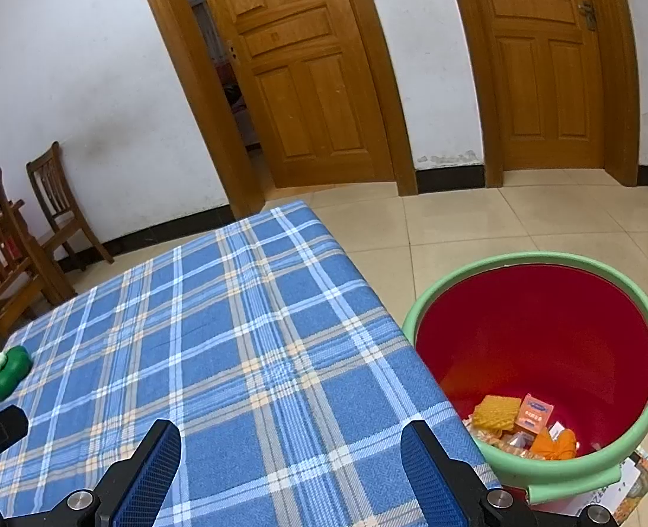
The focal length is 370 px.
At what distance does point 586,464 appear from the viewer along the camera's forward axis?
0.538 feet

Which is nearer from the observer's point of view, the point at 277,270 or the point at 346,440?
the point at 346,440

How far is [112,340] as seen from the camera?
0.35 meters

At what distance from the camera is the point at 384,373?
0.23 m

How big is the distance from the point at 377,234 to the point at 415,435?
1450 millimetres

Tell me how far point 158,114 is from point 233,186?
576 millimetres

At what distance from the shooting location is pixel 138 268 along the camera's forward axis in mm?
494

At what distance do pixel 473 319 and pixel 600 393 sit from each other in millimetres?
184

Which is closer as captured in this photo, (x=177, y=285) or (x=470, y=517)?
(x=470, y=517)

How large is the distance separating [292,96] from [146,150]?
84.6cm

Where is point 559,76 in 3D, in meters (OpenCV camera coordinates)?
(1.253, -1.060, 1.472)

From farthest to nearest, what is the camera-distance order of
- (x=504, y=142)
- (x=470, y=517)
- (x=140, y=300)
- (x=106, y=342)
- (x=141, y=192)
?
(x=141, y=192)
(x=504, y=142)
(x=140, y=300)
(x=106, y=342)
(x=470, y=517)

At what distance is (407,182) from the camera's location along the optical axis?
1.75 metres

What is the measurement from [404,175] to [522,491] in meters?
1.67

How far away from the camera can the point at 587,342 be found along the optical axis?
32.3cm

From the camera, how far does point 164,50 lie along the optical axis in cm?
146.4

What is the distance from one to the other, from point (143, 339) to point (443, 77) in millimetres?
1605

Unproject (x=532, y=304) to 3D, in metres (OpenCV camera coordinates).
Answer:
(0.233, 0.036, 0.360)

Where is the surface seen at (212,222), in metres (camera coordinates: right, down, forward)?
(-0.627, -0.245, 2.018)

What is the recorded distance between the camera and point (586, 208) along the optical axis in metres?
1.37

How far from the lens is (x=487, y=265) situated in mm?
357

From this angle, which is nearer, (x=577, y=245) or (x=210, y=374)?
(x=210, y=374)

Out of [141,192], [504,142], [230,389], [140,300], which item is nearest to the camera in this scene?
[230,389]
